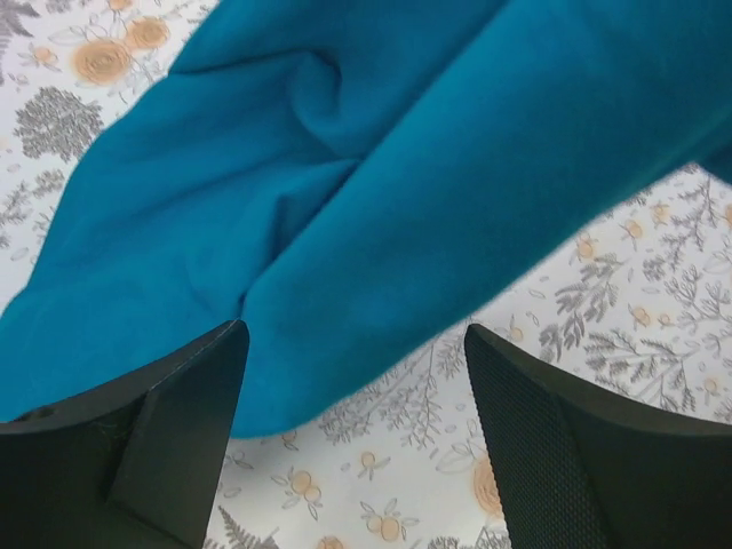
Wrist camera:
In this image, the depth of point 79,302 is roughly 229 mm.
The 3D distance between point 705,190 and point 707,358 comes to 140 mm.
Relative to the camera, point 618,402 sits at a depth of 83 mm.
